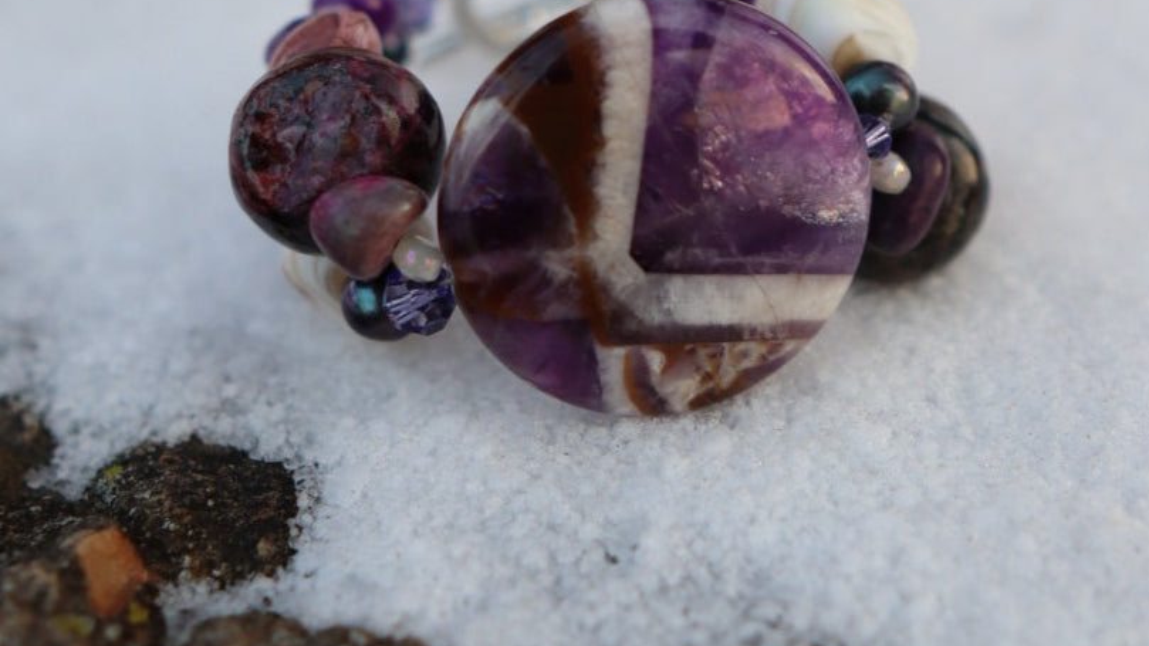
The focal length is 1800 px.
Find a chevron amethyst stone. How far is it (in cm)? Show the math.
Pixel: (654, 200)
Edge pixels: (482, 335), (830, 70)
Apparent span = √((830 - 482)² + (335 - 70)²) = 437 px
True span ≈ 3.7 cm
Depth = focal length × true span / apparent span = 1800 × 3.7 / 437 = 15.2 cm
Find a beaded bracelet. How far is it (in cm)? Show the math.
Pixel: (608, 159)
Edge pixels: (230, 154), (984, 172)
Apparent span = √((984 - 230)² + (172 - 154)²) = 754 px
True span ≈ 6.4 cm
Depth = focal length × true span / apparent span = 1800 × 6.4 / 754 = 15.3 cm
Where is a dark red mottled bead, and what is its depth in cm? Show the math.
Pixel: (330, 135)
Edge pixels: (230, 179), (429, 92)
Apparent span = √((429 - 230)² + (179 - 92)²) = 217 px
True span ≈ 1.9 cm
Depth = focal length × true span / apparent span = 1800 × 1.9 / 217 = 15.8 cm
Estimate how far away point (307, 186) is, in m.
0.157
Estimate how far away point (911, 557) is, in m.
0.142
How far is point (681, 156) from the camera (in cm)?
14.9
